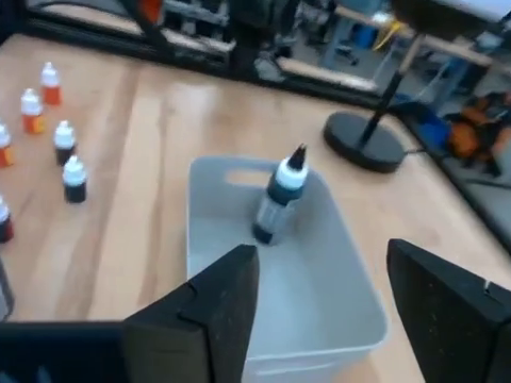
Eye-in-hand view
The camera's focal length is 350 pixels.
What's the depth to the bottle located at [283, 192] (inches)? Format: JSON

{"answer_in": 13}

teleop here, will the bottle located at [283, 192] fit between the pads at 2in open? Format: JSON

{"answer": true}

